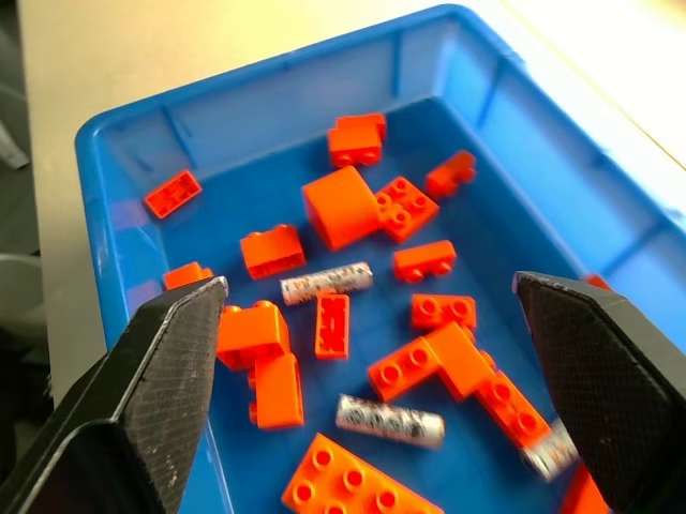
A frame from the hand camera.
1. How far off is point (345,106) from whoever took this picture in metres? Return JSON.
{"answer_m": 0.275}
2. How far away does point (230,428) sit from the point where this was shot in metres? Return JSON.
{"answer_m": 0.196}
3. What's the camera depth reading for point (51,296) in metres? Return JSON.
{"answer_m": 0.242}
